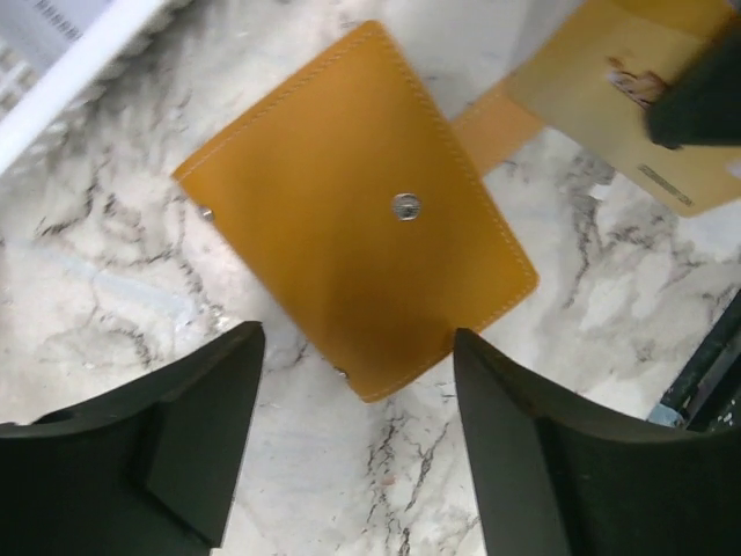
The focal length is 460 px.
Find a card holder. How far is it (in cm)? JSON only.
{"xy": [349, 196], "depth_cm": 14.3}
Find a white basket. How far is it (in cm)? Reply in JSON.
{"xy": [39, 104], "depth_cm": 10.1}
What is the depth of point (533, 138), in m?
0.15
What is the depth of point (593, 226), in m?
0.17
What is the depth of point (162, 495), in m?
0.06
